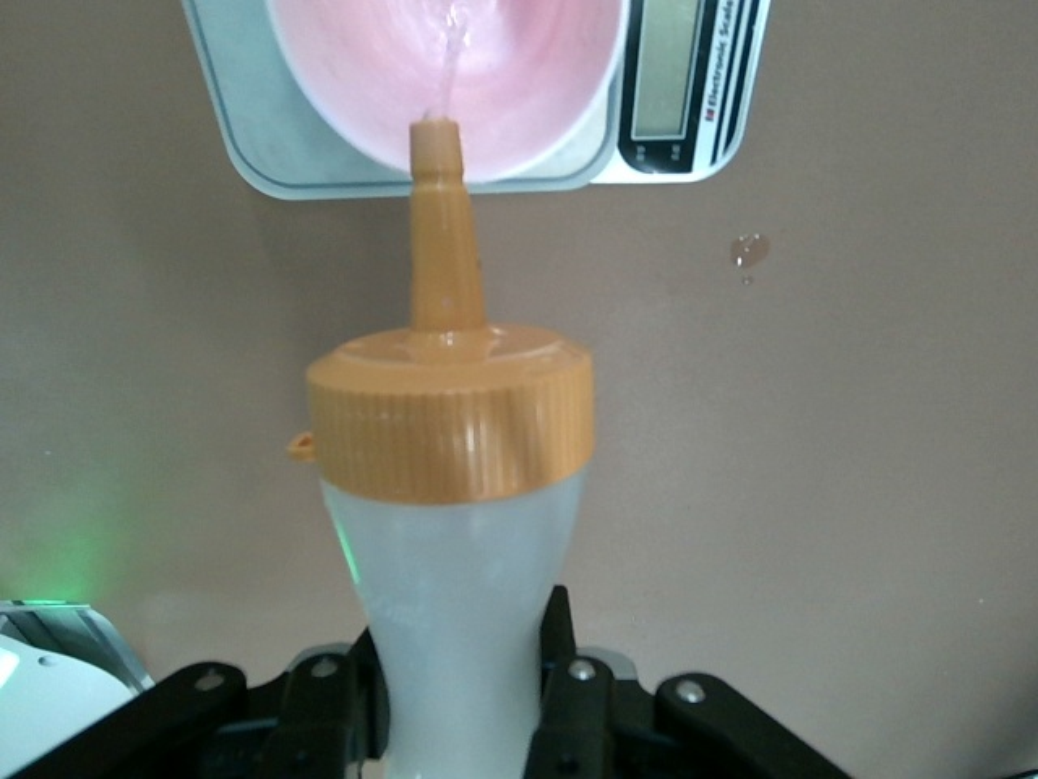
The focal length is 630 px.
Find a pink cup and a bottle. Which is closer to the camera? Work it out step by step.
Pink cup: pixel (368, 60), depth ≈ 17.2 cm
Bottle: pixel (451, 442), depth ≈ 9.1 cm
Compare the depths: 9.1 < 17.2
Closer to the camera: bottle
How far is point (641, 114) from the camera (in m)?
0.243
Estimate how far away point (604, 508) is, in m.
0.415
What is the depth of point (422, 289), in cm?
10.8
